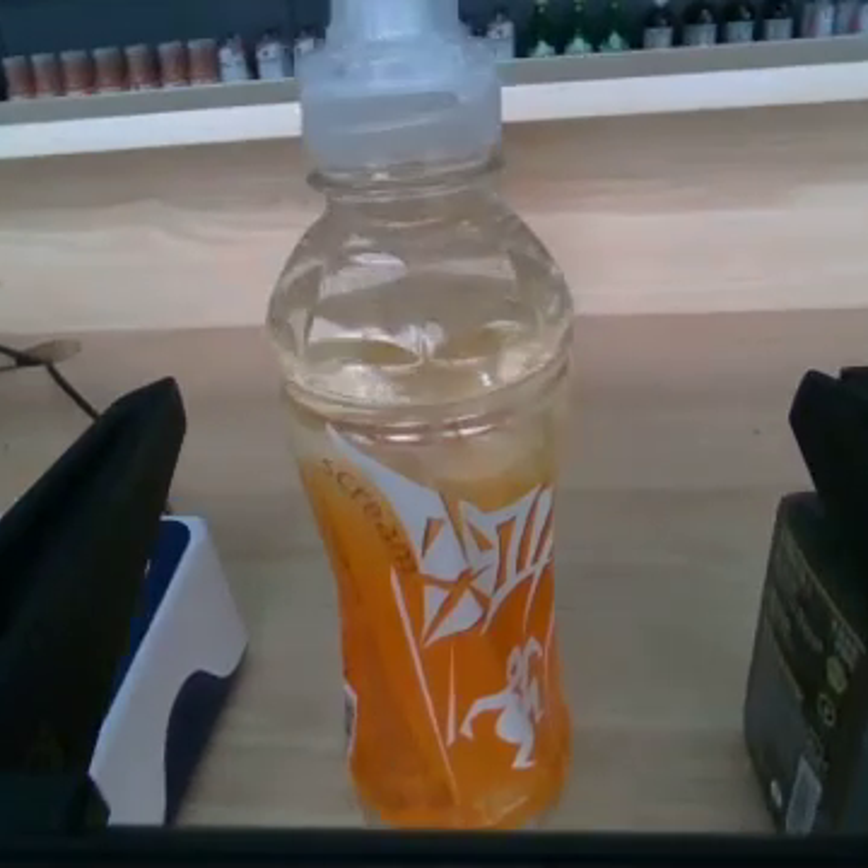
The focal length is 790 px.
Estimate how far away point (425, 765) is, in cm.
21.2
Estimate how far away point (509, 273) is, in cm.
16.2
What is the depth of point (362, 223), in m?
0.159
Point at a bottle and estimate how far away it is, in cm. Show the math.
Position in the image: (420, 312)
Edge pixels: (290, 413), (560, 413)
Size in the image = 560 − 290 = 270 px
Real size ≈ 5.9 cm
Distance from the camera = focal length × real size / size in the image = 790 × 5.9 / 270 = 17.3 cm
